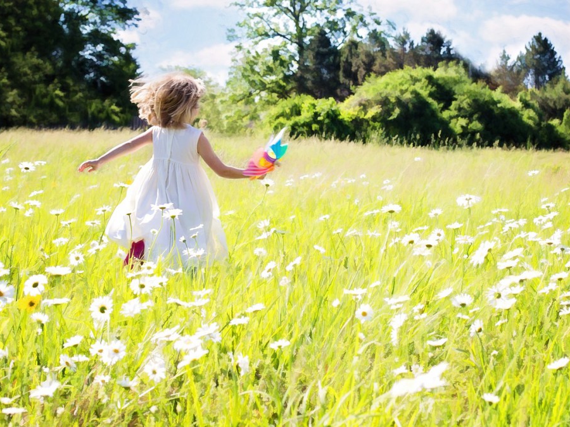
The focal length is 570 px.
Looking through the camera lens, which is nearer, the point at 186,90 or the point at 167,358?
the point at 167,358

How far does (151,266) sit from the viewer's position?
2.11 metres

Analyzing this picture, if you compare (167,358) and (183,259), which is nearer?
(167,358)

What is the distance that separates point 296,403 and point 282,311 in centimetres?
44

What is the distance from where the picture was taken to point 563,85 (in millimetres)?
24811

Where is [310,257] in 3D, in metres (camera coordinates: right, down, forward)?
(0.13, 0.22, 2.81)

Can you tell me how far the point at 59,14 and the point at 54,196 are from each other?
20111 mm

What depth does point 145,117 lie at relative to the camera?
336 centimetres

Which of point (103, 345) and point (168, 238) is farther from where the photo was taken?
point (168, 238)

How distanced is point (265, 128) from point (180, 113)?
52.3 ft

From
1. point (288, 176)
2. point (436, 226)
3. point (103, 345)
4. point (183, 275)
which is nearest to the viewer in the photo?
point (103, 345)

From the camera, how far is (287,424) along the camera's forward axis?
1.39 m

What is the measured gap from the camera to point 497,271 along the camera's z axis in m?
2.63

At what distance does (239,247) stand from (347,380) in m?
1.66

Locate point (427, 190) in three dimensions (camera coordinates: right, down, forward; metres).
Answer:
(1.33, -0.22, 5.33)

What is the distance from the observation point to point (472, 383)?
65.5 inches

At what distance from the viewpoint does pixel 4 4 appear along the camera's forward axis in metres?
20.5

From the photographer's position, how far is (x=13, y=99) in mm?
19702

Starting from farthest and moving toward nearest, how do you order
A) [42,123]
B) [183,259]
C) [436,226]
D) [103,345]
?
[42,123] > [436,226] > [183,259] > [103,345]

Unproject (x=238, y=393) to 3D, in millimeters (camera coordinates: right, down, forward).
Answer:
(-116, 448, 1417)

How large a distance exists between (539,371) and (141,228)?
6.75ft

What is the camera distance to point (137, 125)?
26089 mm

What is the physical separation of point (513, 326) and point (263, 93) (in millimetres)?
30373
